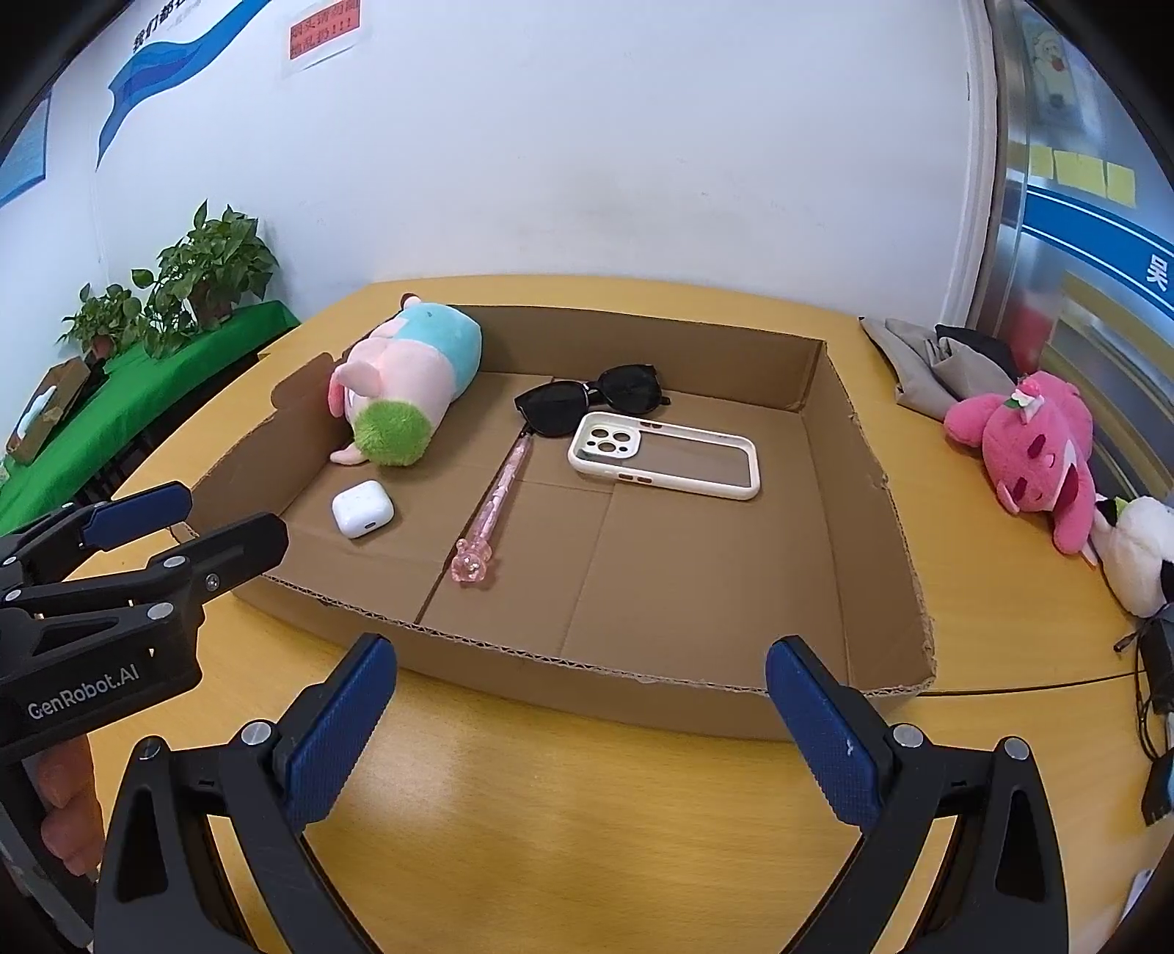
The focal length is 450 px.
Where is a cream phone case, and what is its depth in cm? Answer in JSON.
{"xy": [613, 445], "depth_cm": 37.0}
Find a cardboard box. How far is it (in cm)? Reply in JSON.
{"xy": [625, 601], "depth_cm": 26.3}
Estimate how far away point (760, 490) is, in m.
0.34
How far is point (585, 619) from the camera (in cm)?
25.4
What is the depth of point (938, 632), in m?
0.23
